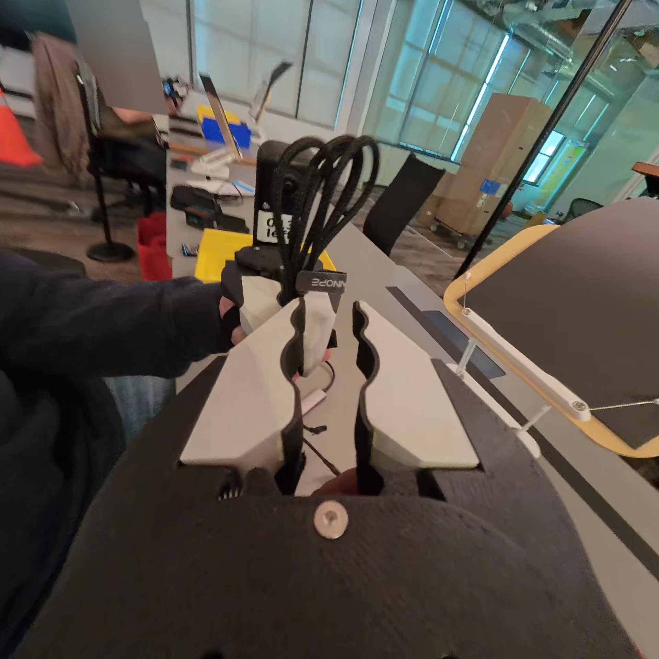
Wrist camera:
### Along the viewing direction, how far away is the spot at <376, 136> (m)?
It's about 4.871 meters away.

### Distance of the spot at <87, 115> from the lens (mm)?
Roughly 1359 millimeters.

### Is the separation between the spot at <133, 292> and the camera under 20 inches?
Yes.

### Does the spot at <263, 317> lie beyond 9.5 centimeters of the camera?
Yes.

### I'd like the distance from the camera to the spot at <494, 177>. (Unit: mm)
Somewhere near 3312 millimeters.

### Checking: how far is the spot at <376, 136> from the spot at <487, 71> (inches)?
roughly 92.3 inches

